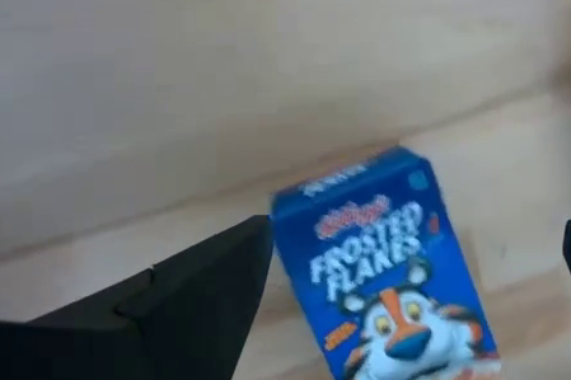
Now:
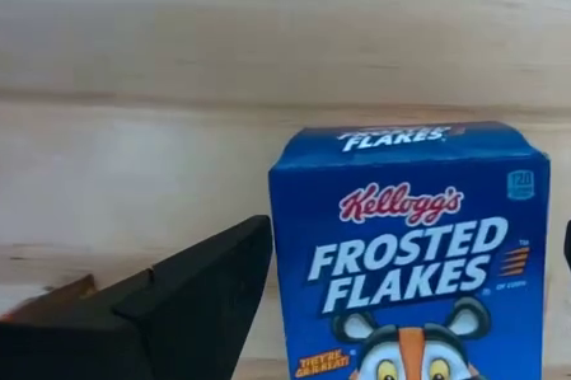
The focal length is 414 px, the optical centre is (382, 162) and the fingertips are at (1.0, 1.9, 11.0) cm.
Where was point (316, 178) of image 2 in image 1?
[297, 218]
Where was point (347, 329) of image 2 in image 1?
[348, 306]
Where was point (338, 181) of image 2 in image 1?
[310, 215]
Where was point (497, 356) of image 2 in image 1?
[444, 286]
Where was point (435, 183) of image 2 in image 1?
[368, 196]
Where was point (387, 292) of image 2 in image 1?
[364, 274]
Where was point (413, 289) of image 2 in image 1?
[380, 265]
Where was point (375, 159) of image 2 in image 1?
[328, 195]
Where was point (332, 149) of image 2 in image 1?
[302, 197]
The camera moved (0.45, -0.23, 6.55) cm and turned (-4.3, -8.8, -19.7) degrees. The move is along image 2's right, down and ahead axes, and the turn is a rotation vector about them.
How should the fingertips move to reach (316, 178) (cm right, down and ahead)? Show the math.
Match in image 1: (297, 218)
Lens distortion: small
With the camera's turn undone = (297, 218) rotated by (4.3, 8.8, 19.7) degrees = (353, 166)
Parallax in x = 353 - 316 = 37 px
Pixels from centre = 353 - 382 = -29 px
Depth = (focal length × move right - pixels from centre × move ahead) / parallax = (414 × 0.45 - (-29) × 6.55) / 37 = (186.3 - (-189.95)) / 37 = 376.25 / 37 = 10.2 cm
Right of the camera = (x - centre x) × depth / focal length = (316 - 382) × 10.2 / 414 = -1.6 cm
Down from the camera = (y - centre y) × depth / focal length = (178 - 162) × 10.2 / 414 = 0.4 cm
Offset = (right, down, depth) - fingertips = (-1.6, 0.4, 10.2) - (1.0, 1.9, 11.0) = (-2.6, -1.5, -0.8) cm
Between the fingers? maybe
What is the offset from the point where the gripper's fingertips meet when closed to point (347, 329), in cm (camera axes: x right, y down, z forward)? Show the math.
Match in image 1: (348, 306)
Lens distortion: small
With the camera's turn undone = (348, 306) rotated by (4.3, 8.8, 19.7) degrees = (371, 263)
Parallax in y = 263 - 329 = -66 px
Pixels from centre = 263 - 162 = 101 px
Depth = (focal length × move down - pixels from centre × move ahead) / parallax = (414 × (-0.23) - 101 × 6.55) / (-66) = (-95.22 - 661.55) / (-66) = -756.77 / (-66) = 11.5 cm
Right of the camera = (x - centre x) × depth / focal length = (347 - 382) × 11.5 / 414 = -1.0 cm
Down from the camera = (y - centre y) × depth / focal length = (329 - 162) × 11.5 / 414 = 4.6 cm
Offset = (right, down, depth) - fingertips = (-1.0, 4.6, 11.5) - (1.0, 1.9, 11.0) = (-2.0, 2.7, 0.5) cm
Between the fingers? no
